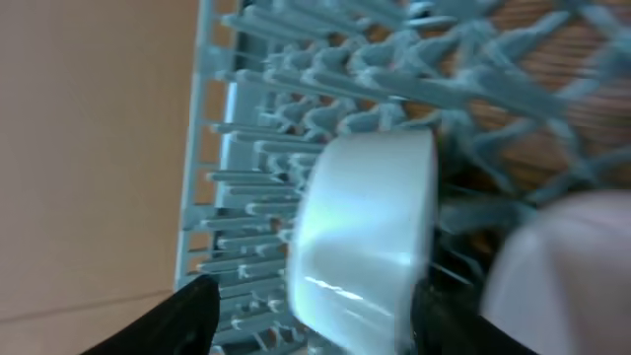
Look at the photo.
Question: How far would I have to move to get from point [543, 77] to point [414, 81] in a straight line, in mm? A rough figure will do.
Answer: 65 mm

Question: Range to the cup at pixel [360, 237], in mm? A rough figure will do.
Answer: It's about 121 mm away.

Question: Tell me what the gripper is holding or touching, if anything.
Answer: Unclear; possibly the white object

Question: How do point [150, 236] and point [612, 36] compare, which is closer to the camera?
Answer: The nearer one is point [612, 36].

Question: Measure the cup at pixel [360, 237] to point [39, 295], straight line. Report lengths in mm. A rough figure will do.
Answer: Best guess: 510 mm.

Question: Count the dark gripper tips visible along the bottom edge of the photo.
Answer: There are two dark gripper tips.

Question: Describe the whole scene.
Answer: A tilted, blurry close-up shows a blue-grey rack with rows of prongs and an open lattice base, resting on a brownish surface. A smooth white object sits among the prongs, with another pale, rounded object at the lower right. Dark gripper tips show along the bottom edge.

